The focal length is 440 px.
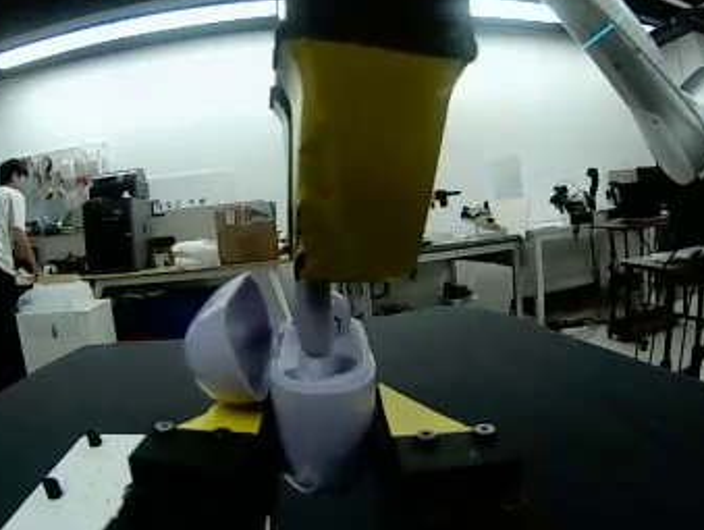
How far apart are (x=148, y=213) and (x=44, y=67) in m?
1.834

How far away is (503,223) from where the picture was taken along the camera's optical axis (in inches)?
105.59

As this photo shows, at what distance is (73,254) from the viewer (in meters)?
2.848

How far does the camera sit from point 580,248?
336.2 cm

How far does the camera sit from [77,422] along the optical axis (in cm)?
33.7

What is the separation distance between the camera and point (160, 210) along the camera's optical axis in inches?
113.85

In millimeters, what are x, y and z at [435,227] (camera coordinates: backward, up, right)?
(-2869, 243, 552)

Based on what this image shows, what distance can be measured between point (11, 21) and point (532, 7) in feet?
13.884

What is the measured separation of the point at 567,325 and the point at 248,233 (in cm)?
233.0

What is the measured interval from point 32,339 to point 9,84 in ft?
8.599

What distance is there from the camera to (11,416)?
1.090ft

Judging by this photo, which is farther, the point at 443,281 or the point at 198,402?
the point at 443,281

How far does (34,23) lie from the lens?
2.396m

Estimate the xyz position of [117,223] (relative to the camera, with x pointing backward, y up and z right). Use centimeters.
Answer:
(-246.2, 23.7, -146.8)

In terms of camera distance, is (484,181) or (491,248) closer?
(491,248)

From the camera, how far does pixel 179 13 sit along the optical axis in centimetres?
242.9
